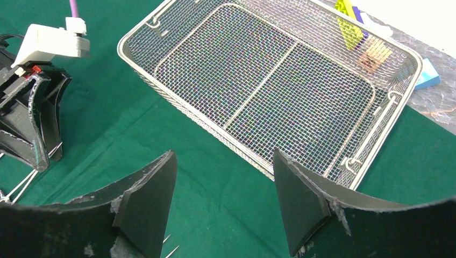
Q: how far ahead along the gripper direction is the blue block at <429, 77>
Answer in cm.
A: 19.1 cm
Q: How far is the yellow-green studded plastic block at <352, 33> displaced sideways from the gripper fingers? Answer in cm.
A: Right: 18.6 cm
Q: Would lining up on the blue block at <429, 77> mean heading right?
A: Yep
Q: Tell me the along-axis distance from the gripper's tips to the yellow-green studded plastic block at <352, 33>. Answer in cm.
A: 24.2 cm
